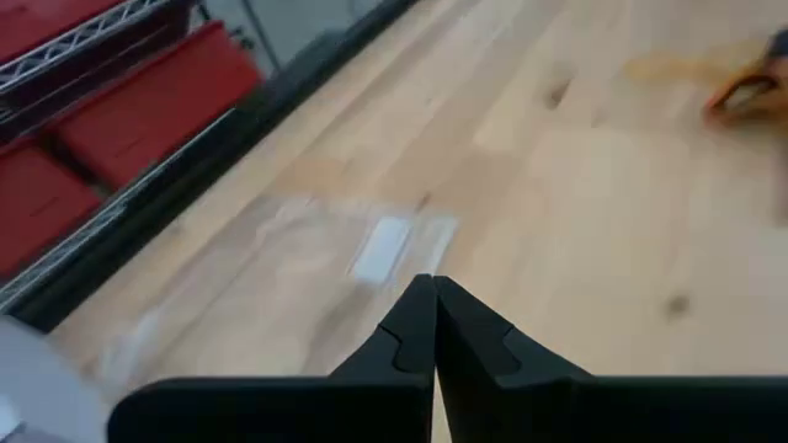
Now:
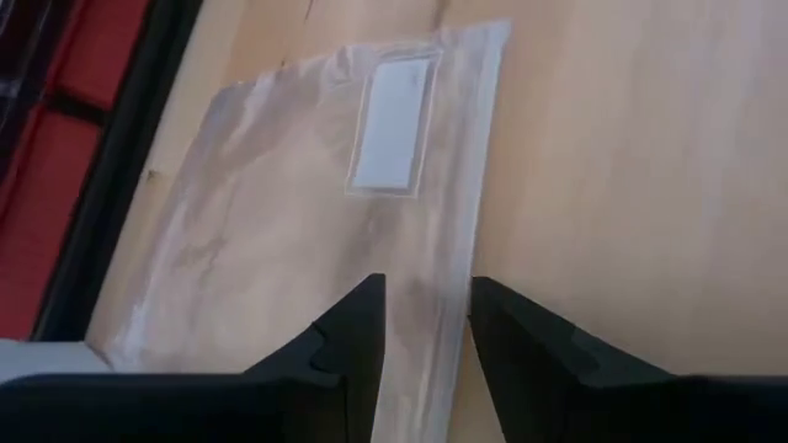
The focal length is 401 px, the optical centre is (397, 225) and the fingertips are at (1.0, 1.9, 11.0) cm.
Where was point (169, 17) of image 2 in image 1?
[242, 137]
